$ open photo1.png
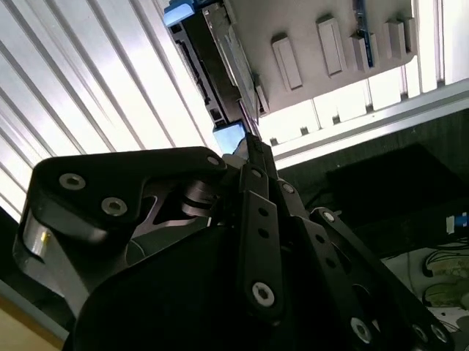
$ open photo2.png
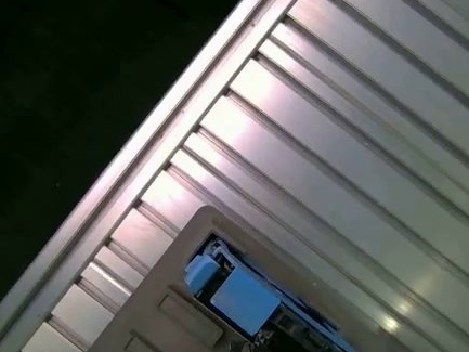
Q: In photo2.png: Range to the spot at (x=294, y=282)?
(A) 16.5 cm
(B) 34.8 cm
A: B
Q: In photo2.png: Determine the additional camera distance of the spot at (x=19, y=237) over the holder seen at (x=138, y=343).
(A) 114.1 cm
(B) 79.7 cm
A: B
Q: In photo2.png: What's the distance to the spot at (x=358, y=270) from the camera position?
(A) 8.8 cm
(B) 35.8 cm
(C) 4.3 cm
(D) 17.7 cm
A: B
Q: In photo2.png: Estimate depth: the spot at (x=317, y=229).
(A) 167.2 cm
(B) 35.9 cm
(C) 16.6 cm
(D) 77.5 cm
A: B
